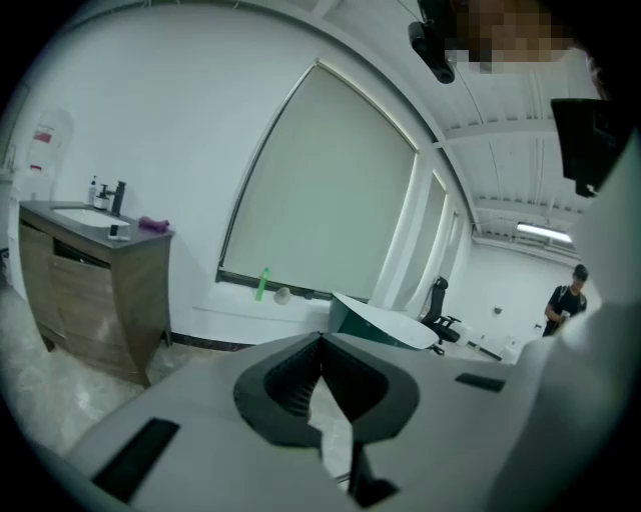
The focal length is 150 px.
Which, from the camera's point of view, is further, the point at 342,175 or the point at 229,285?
the point at 342,175

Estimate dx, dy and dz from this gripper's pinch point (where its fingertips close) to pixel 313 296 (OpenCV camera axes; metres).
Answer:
(-0.071, 0.324, 1.334)

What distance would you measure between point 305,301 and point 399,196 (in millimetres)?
1545

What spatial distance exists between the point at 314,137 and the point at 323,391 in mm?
1932

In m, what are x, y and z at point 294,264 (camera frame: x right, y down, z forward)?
(-0.207, 0.054, 1.212)

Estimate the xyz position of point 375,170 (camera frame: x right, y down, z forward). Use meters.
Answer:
(0.547, -0.879, 1.348)

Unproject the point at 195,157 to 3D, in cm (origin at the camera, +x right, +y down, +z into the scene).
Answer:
(-68.6, -55.5, 60.0)

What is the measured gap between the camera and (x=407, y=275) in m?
1.957

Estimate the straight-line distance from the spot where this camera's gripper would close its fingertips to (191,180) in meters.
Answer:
1.002

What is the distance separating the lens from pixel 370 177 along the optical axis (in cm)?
133.8

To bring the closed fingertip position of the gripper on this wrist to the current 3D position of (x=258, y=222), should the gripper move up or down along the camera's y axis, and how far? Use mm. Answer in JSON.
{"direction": "up", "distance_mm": 306}

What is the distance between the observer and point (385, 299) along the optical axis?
1624mm

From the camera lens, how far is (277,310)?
1042 millimetres

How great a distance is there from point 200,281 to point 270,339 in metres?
0.670

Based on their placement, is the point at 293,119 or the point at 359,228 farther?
the point at 359,228

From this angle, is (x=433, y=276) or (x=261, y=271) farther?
(x=433, y=276)

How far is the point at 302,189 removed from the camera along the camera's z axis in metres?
1.098

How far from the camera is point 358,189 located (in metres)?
1.312

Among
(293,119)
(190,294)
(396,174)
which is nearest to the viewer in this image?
(190,294)

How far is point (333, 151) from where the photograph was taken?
112.1 centimetres

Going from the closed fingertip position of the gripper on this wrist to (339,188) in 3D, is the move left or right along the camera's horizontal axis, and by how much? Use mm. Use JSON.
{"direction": "right", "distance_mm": 151}

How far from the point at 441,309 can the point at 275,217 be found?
266.5 centimetres

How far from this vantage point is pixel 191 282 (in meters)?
0.748

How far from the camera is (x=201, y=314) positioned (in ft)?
2.651

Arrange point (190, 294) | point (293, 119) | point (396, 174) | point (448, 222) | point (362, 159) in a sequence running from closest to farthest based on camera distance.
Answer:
point (190, 294) < point (293, 119) < point (362, 159) < point (396, 174) < point (448, 222)

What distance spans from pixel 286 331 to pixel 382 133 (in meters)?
2.138

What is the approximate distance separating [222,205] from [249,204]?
0.241 meters
